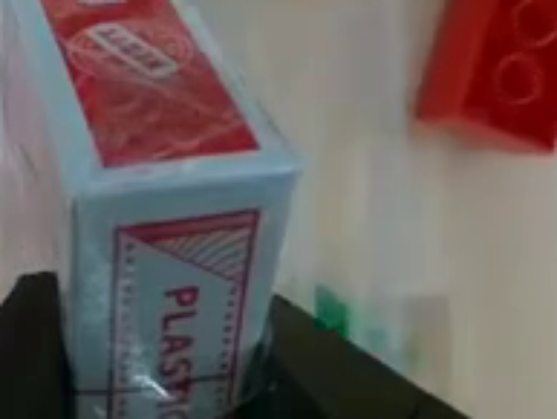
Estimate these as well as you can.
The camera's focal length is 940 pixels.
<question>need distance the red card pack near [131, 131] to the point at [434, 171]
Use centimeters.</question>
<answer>20.7 cm.</answer>
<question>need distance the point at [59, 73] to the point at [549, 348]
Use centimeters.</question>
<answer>23.9 cm.</answer>
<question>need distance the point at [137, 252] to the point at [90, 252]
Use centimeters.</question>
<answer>0.4 cm.</answer>
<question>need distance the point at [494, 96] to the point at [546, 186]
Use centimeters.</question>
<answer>4.7 cm.</answer>
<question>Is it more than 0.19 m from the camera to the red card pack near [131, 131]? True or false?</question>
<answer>False.</answer>
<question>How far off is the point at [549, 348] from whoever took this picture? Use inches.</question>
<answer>11.8 in.</answer>
